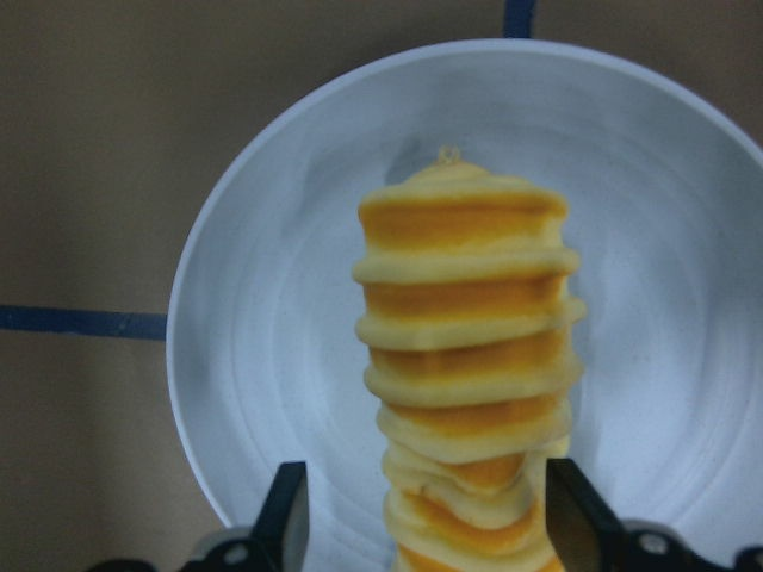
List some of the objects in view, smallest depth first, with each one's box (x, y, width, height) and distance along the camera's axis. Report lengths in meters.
- yellow spiral bread: [353, 149, 232, 423], 0.143 m
- white plate: [167, 39, 596, 533], 0.198 m

